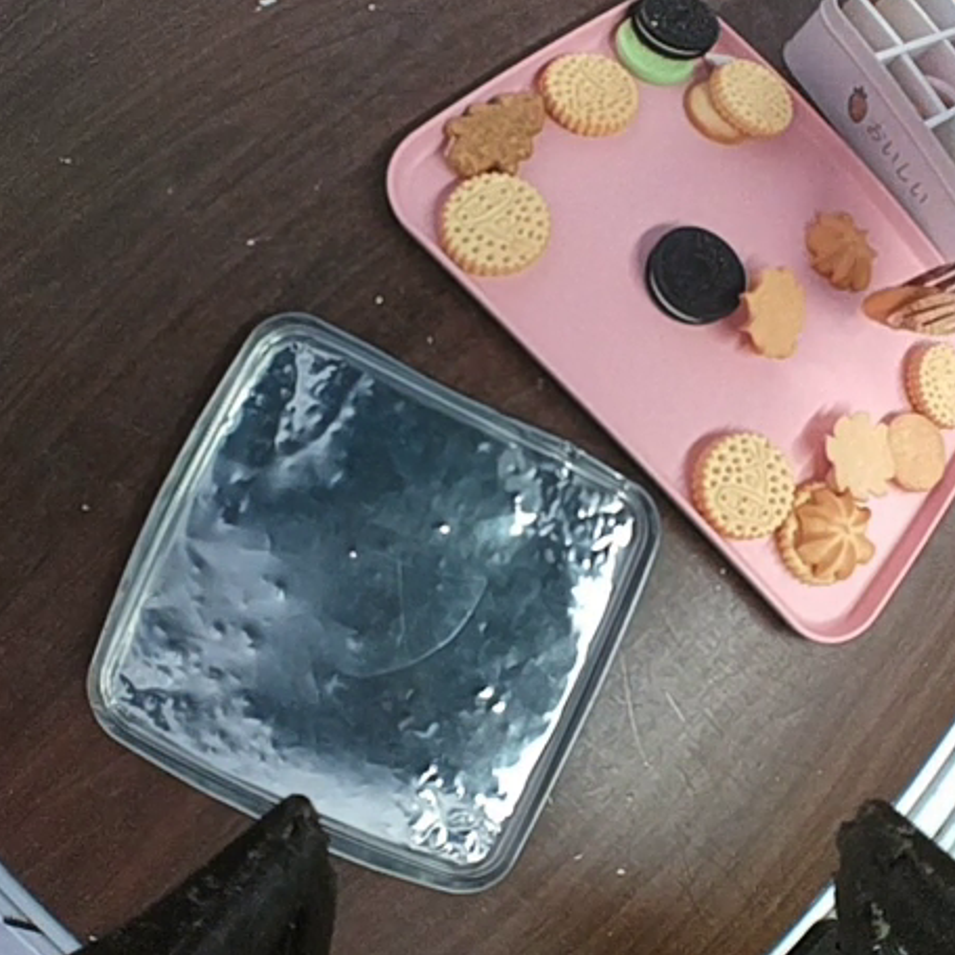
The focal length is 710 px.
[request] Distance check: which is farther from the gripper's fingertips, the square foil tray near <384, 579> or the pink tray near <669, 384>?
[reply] pink tray
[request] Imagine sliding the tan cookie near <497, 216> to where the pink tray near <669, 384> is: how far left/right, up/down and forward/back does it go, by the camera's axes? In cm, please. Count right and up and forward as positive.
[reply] (7.4, -6.9, 2.3)
